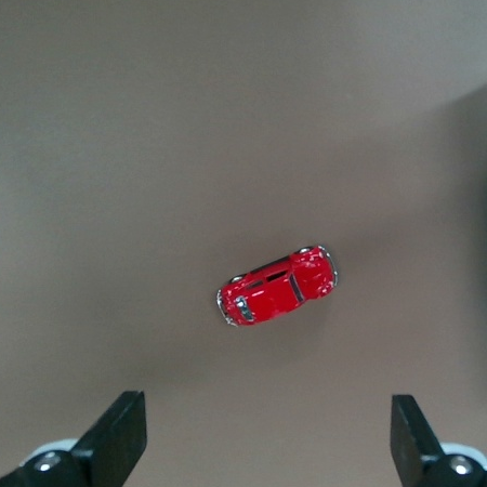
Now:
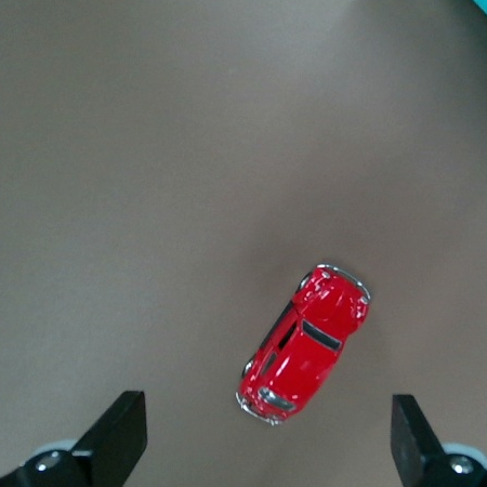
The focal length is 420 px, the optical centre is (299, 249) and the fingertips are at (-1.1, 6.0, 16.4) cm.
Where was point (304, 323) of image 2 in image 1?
[291, 274]
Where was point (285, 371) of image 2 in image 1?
[259, 296]
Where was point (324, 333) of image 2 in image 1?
[298, 288]
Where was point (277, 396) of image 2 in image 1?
[246, 307]
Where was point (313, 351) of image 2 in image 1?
[283, 294]
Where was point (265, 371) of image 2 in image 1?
[248, 288]
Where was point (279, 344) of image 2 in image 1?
[268, 277]
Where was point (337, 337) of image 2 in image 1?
[304, 295]
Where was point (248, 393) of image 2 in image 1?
[227, 294]
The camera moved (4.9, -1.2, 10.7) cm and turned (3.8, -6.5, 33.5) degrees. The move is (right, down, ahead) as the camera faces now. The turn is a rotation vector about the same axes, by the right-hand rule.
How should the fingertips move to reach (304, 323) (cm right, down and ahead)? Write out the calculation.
In image 1: (291, 274)
Lens distortion: small
With the camera's turn undone = (291, 274) rotated by (-3.8, 6.5, -33.5) degrees = (360, 287)
Shift in x = 360 - 304 = 56 px
Pixels from centre = 360 - 299 = 61 px
Depth = (focal length * move right - pixels from centre * move ahead) / shift = (420 * 4.9 - 61 * 10.7) / 56 = (2058 - 652.7) / 56 = 1405.3 / 56 = 25.1 cm
Right of the camera = (x - centre x) * depth / focal length = (304 - 299) * 25.1 / 420 = 0.3 cm
Down from the camera = (y - centre y) * depth / focal length = (323 - 249) * 25.1 / 420 = 4.4 cm
From the fingertips = (right, down, depth) - fingertips = (0.3, 4.4, 25.1) - (-1.1, 6.0, 16.4) = (1.4, -1.6, 8.7) cm
Between the fingers? no
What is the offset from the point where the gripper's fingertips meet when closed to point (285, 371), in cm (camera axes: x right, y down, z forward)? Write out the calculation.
In image 1: (259, 296)
Lens distortion: small
With the camera's turn undone = (259, 296) rotated by (-3.8, 6.5, -33.5) degrees = (345, 324)
Shift in x = 345 - 285 = 60 px
Pixels from centre = 345 - 299 = 46 px
Depth = (focal length * move right - pixels from centre * move ahead) / shift = (420 * 4.9 - 46 * 10.7) / 60 = (2058 - 492.2) / 60 = 1565.8 / 60 = 26.1 cm
Right of the camera = (x - centre x) * depth / focal length = (285 - 299) * 26.1 / 420 = -0.9 cm
Down from the camera = (y - centre y) * depth / focal length = (371 - 249) * 26.1 / 420 = 7.6 cm
From the fingertips = (right, down, depth) - fingertips = (-0.9, 7.6, 26.1) - (-1.1, 6.0, 16.4) = (0.2, 1.6, 9.7) cm
Between the fingers? no
